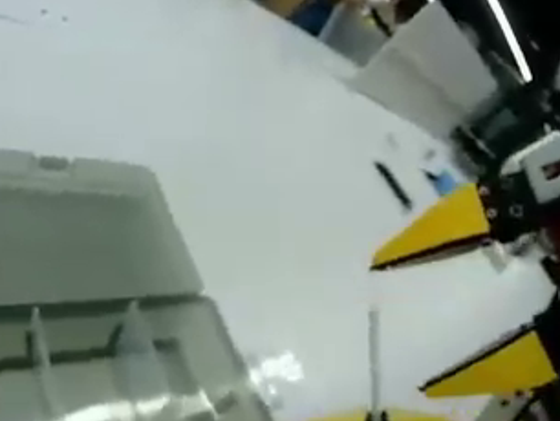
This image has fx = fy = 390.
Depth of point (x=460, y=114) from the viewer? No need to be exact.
About 157 cm

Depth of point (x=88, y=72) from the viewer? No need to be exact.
About 37 cm

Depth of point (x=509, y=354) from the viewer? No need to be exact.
About 11 cm

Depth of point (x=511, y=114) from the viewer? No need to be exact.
About 194 cm

